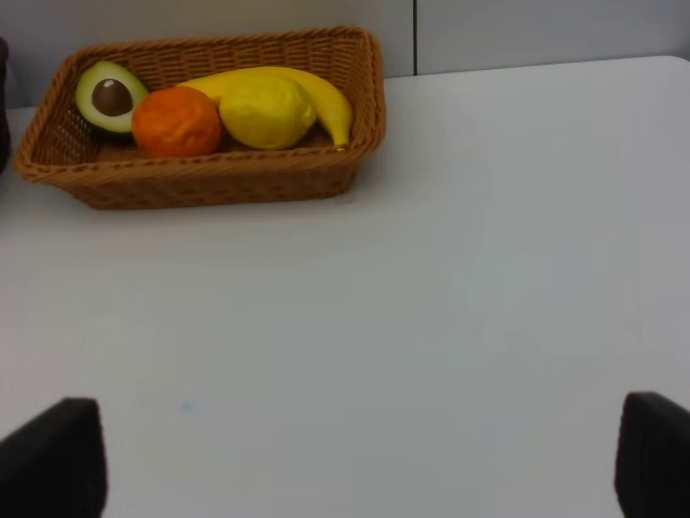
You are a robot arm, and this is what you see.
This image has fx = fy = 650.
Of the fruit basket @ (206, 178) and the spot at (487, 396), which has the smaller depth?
The spot at (487, 396).
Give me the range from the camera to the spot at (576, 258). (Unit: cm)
Roughly 48.7 centimeters.
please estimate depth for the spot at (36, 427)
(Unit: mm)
Roughly 102 millimeters.
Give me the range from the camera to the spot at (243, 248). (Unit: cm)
Roughly 52.5 centimeters.
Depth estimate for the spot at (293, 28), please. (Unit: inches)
Roughly 24.8 inches.
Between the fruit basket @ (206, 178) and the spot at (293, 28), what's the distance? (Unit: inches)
Roughly 8.3 inches.
